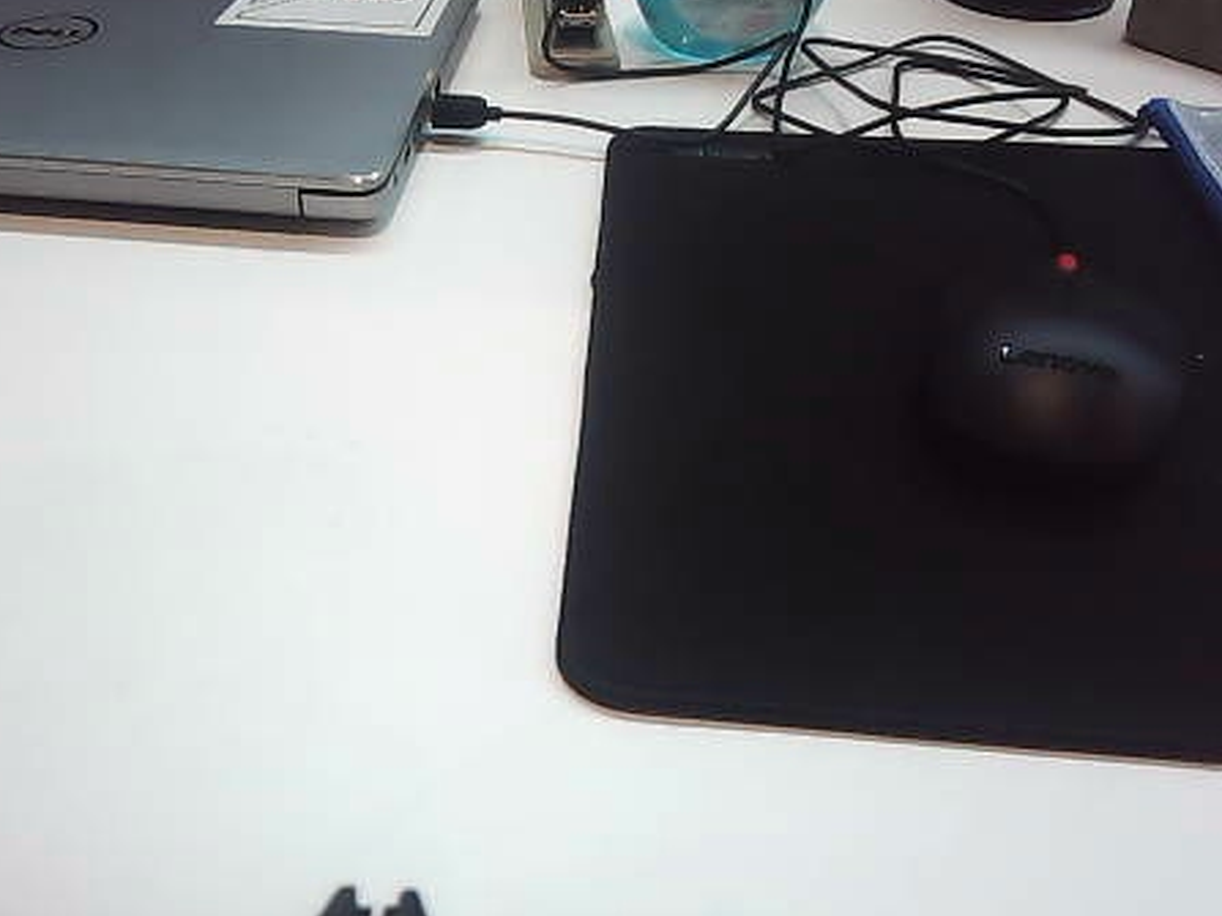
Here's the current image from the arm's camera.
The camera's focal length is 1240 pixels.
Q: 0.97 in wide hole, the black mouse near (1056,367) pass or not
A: no
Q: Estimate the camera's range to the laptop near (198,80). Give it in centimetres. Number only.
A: 46.5
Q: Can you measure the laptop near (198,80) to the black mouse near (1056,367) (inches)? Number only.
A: 12.6
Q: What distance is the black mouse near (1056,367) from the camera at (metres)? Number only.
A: 0.295
